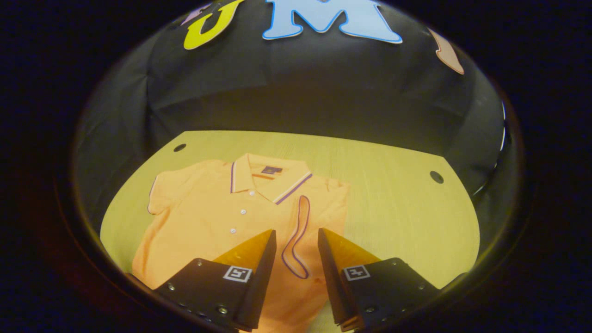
Q: Work out whether the spot at x=286, y=166 or the orange polo shirt at x=217, y=217 is the more distant one. Reply in plain English.
A: The spot at x=286, y=166 is farther.
Q: Depth of the spot at x=288, y=79 from the viewer? Reply in plain English.
A: It's about 30.7 cm away.
Q: Range to the wooden table at x=393, y=199? Reply in plain English.
A: Close to 23.9 cm.
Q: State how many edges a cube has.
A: Twelve edges
Q: how far away is the spot at x=254, y=65 from the orange polo shirt at x=217, y=217
Reply in plain English.
A: Best guess: 41.0 cm.
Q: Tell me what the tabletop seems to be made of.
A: It seems to be made of light-coloured wood or a wood-look board.
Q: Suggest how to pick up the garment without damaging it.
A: Pinch a fold gently and lift slowly.
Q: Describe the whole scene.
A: An orange polo shirt with a striped collar lies on a pale yellowish table, with a thin curved shape on its front. Two gripper jaws reach in from the bottom, and large colourful letters show against a dark backdrop at the top. The view is rounded, with black around the edges.
